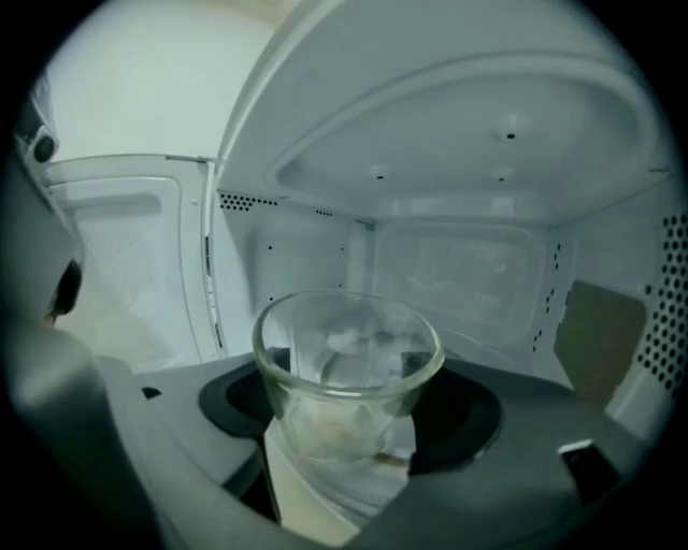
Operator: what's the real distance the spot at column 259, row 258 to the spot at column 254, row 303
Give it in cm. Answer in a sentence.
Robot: The vector from the spot at column 259, row 258 to the spot at column 254, row 303 has a length of 4.6 cm.
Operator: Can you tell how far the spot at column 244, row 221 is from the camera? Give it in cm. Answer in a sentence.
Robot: Along the camera's viewing axis, the spot at column 244, row 221 is 13.2 cm out.
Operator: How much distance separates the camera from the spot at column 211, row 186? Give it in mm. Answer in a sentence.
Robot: The estimated depth of the spot at column 211, row 186 from the camera is 106 mm.
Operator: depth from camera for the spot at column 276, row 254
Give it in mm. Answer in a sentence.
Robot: The distance from the camera to the spot at column 276, row 254 is 166 mm.
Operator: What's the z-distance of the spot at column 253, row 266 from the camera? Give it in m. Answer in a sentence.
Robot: Seen from the camera, the spot at column 253, row 266 lies at a depth of 0.146 m.
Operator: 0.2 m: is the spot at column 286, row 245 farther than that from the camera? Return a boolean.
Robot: False
